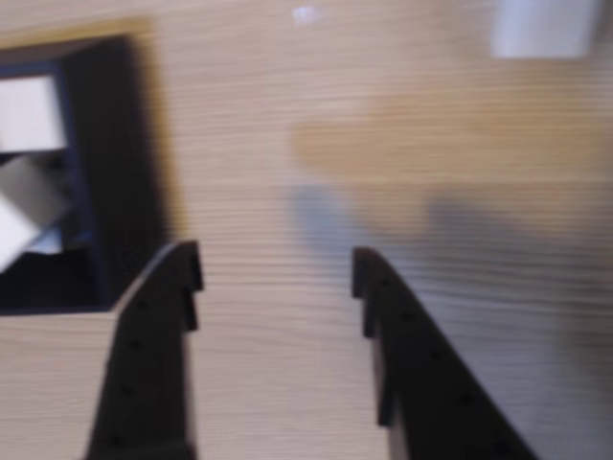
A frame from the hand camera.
shallower of the surface at (414, 127) and the surface at (492, 356):
the surface at (414, 127)
the surface at (424, 100) distance from viewpoint:
15.5 cm
Euclidean distance the surface at (369, 120) to the surface at (492, 356):
13.1 cm
the surface at (490, 222) depth (from camera):
16.8 cm
the surface at (393, 216) or the surface at (169, 398) farther away:
the surface at (393, 216)
lens-to-surface at (369, 120) distance:
16.0 cm
